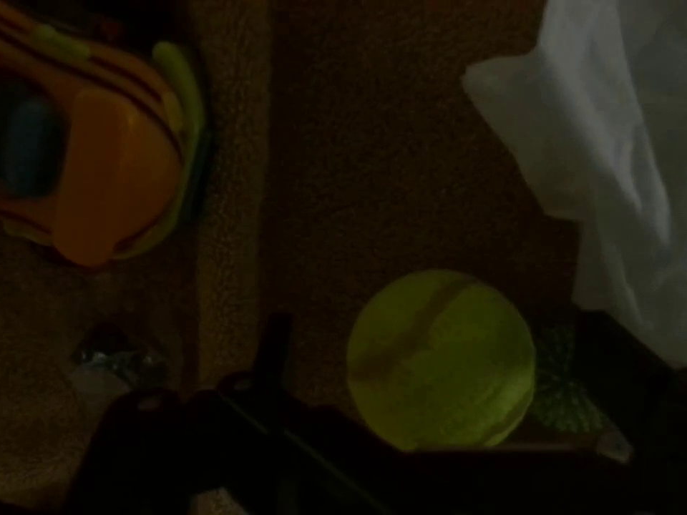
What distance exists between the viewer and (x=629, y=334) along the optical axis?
0.454 feet

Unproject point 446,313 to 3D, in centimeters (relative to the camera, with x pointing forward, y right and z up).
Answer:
(15.8, 3.1, -1.7)

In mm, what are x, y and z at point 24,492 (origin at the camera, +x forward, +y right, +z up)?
(238, -146, -108)

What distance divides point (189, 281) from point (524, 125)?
135 millimetres

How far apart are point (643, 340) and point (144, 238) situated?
0.16 meters

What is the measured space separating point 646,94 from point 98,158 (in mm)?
146

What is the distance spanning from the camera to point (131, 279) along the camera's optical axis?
0.20m

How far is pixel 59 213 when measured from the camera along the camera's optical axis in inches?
5.72

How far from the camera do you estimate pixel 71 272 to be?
208 millimetres

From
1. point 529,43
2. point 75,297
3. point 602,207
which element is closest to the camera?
point 602,207

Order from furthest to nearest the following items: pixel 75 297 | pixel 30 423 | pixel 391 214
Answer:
pixel 30 423 → pixel 75 297 → pixel 391 214

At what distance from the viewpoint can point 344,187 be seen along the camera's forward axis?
187 millimetres

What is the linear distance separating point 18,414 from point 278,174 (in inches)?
6.50

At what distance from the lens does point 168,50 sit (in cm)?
15.5

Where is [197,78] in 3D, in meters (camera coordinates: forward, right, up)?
(0.161, -0.044, 0.055)

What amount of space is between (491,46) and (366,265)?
0.279 ft

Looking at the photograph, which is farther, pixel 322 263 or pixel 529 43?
pixel 322 263

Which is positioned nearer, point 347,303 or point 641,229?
point 641,229

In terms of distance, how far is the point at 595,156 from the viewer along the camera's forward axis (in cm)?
12.4

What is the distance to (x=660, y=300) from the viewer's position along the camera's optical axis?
0.15 metres

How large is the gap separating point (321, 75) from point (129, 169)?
0.231ft

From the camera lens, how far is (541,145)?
12.8cm

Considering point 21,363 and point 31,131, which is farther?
point 21,363
